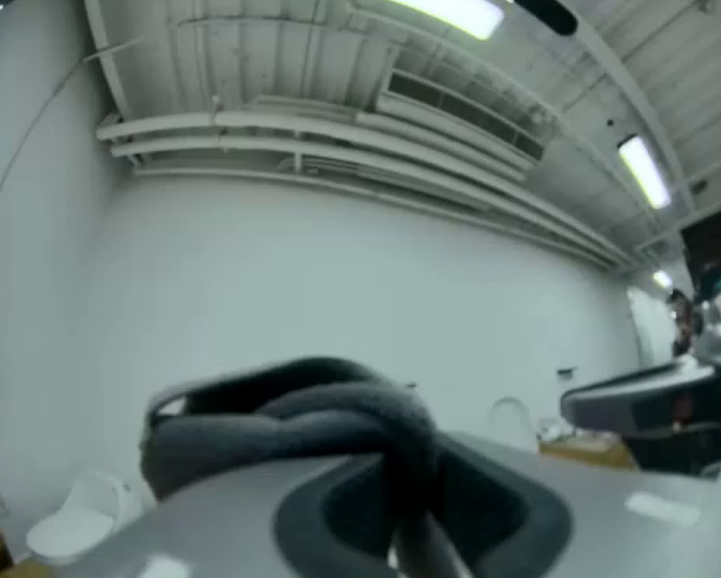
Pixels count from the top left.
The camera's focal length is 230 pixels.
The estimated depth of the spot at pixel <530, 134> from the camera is 129 cm.
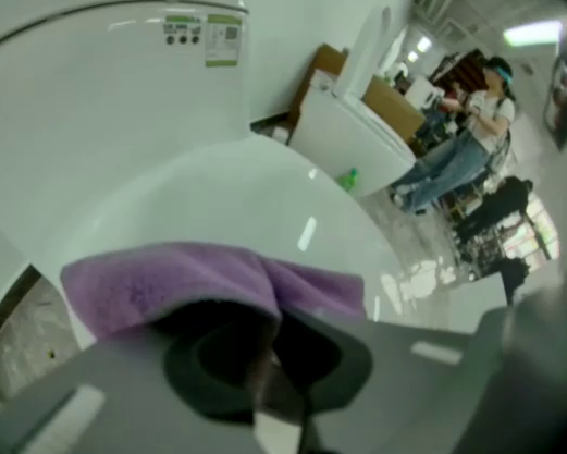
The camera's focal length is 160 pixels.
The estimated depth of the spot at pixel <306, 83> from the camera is 89 cm.
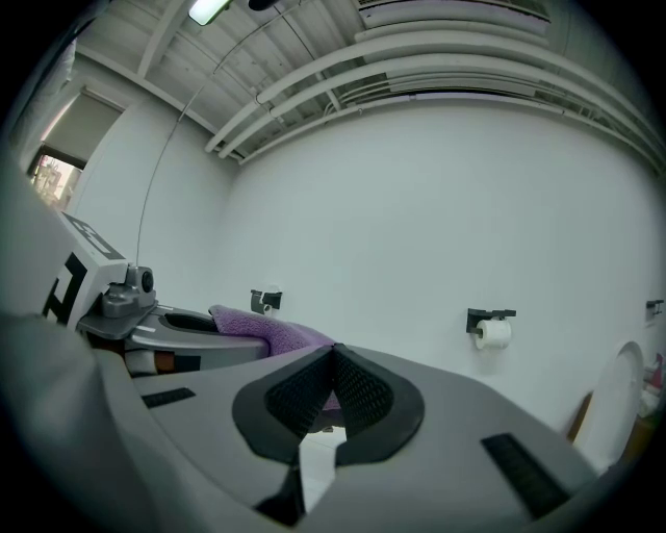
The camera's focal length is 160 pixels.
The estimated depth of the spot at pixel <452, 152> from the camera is 57 cm.
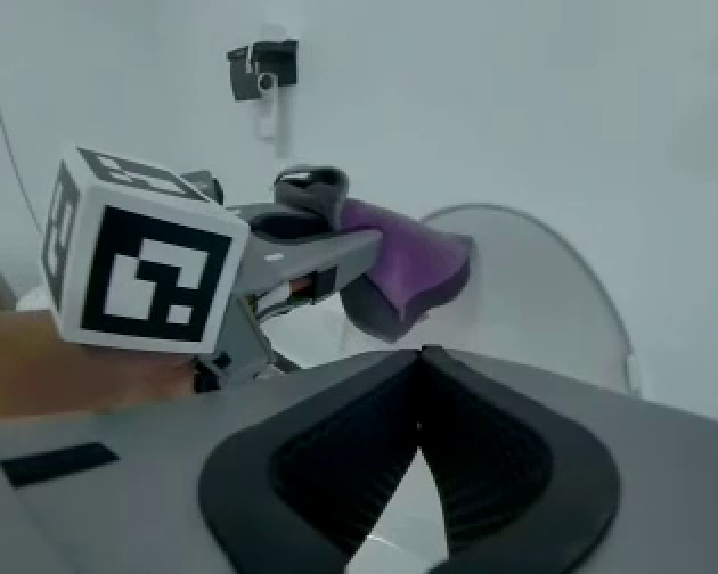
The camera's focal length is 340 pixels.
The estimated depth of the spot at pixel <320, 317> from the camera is 104 cm.
